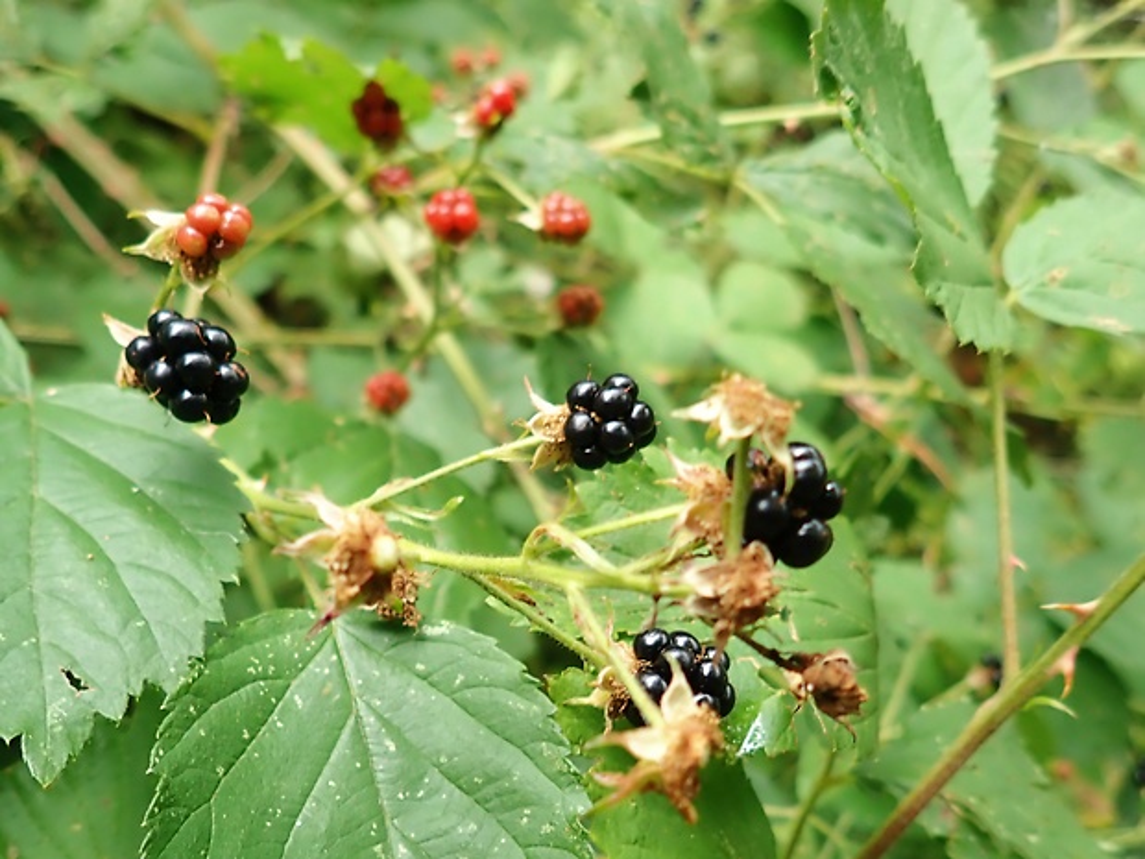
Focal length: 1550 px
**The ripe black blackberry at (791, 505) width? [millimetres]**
13 millimetres

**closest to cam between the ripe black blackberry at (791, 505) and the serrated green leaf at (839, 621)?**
The ripe black blackberry

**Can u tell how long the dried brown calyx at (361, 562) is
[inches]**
0.7 inches

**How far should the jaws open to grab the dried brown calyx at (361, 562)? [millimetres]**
13 millimetres

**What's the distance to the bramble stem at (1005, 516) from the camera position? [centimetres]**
22.0 centimetres

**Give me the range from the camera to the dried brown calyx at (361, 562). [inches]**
6.7 inches

